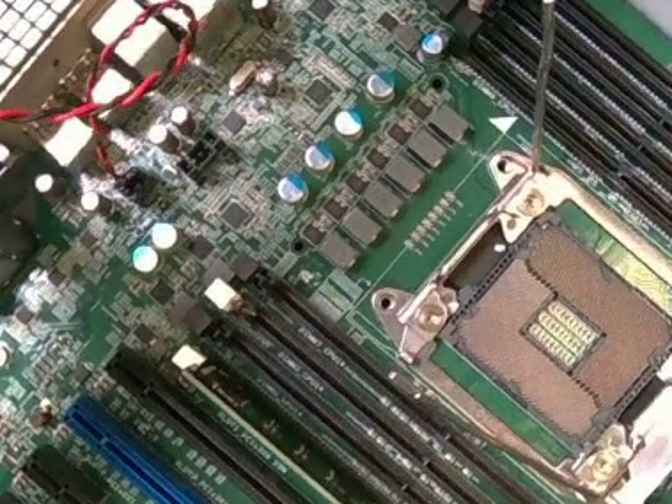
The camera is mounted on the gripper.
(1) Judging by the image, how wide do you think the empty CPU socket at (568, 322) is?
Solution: 6.0 centimeters
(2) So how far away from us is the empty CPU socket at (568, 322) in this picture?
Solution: 21.6 centimeters
